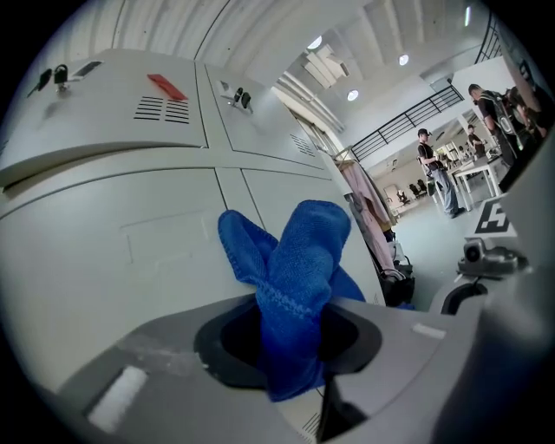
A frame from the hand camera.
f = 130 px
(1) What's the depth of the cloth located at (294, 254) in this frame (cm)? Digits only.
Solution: 8.3
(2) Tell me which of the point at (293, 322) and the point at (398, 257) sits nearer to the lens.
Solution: point at (293, 322)
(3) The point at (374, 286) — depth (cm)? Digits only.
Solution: 27.3
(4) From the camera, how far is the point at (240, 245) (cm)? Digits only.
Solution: 11.1
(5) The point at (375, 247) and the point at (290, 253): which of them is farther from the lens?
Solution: point at (375, 247)
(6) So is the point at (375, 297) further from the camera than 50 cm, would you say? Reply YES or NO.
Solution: NO
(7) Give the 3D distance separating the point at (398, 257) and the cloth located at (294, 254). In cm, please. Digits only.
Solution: 170.4
